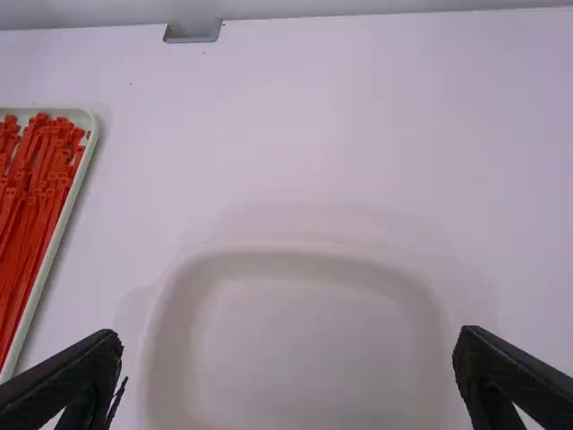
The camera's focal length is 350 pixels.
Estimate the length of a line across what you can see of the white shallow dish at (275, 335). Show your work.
Real size ~ 18.4 cm
Edge pixels: (145, 335), (441, 335)
Size in the image = 441 - 145 = 296 px
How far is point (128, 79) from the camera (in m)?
0.369
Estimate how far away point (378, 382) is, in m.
0.226
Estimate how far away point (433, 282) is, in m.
0.213
